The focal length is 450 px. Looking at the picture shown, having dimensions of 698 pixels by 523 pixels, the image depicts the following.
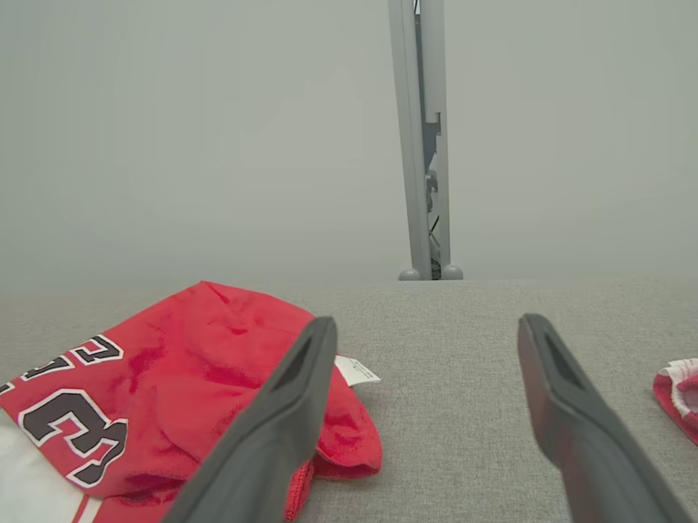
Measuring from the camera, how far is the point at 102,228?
34.71 inches

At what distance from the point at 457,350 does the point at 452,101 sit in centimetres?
45.5

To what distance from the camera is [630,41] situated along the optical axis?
1.918 ft

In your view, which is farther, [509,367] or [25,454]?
[509,367]

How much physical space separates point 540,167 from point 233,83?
48.6cm

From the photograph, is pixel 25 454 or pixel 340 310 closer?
pixel 25 454

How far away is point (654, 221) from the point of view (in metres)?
0.68

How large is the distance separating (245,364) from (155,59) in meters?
0.61

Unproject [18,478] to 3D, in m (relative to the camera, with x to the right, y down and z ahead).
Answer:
(-0.180, 0.120, 0.265)

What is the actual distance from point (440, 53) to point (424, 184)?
19.4 cm

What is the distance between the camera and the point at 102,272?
92.4cm

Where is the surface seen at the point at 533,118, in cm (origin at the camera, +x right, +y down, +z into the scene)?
(27.7, -21.7, 66.0)

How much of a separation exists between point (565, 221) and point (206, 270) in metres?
0.64

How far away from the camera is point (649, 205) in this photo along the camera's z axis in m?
0.67

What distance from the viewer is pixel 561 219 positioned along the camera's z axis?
0.71m

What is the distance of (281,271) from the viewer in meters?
0.85

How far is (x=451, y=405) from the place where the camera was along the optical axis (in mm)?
300

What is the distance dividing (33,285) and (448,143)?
0.84m

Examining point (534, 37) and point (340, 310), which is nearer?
point (340, 310)

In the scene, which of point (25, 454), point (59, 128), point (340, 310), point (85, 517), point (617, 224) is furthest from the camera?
point (59, 128)

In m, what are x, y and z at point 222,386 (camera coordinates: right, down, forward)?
(-0.076, 0.076, 0.284)

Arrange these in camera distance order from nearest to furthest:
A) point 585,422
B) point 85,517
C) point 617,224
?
point 585,422 < point 85,517 < point 617,224

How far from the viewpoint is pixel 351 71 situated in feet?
2.25
